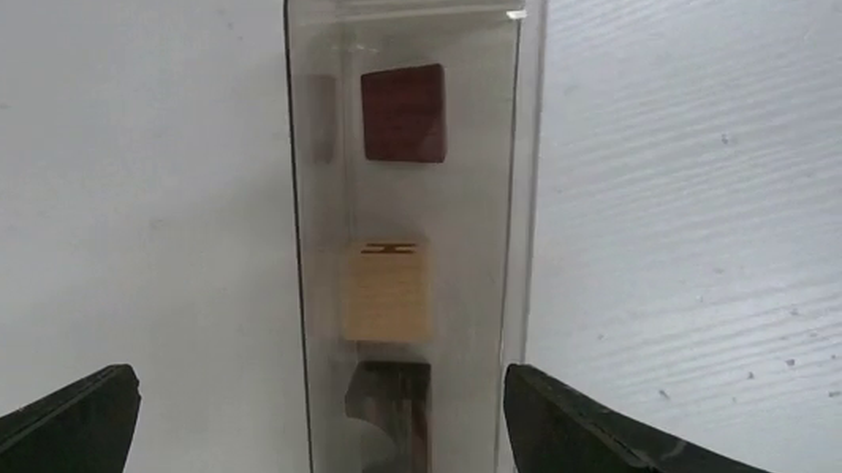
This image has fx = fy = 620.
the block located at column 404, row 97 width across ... 3 cm
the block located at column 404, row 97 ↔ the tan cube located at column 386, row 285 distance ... 7 cm
